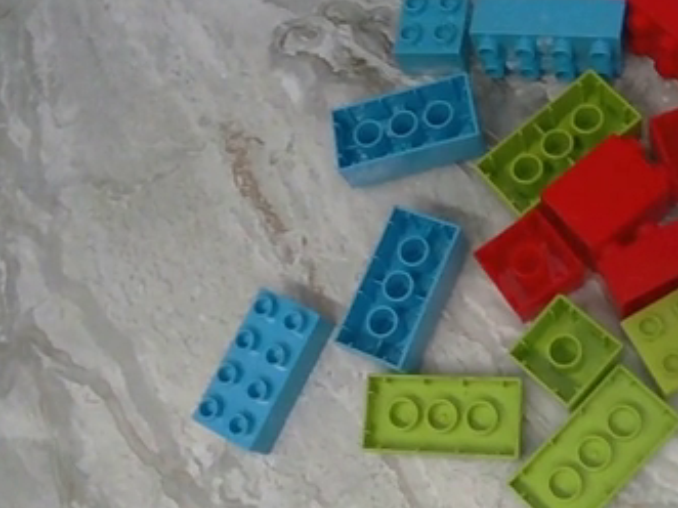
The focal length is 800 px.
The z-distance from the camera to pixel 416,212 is 33.1 centimetres.
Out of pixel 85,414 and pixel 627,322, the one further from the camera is pixel 85,414.
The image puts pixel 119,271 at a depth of 40.5 centimetres.
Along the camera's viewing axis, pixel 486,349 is 32.7 centimetres out.
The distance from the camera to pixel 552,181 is 32.8 centimetres.
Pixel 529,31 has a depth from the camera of 33.3 centimetres.
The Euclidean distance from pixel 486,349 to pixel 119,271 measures 18.8 centimetres.
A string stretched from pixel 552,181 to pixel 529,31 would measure 6.4 centimetres.
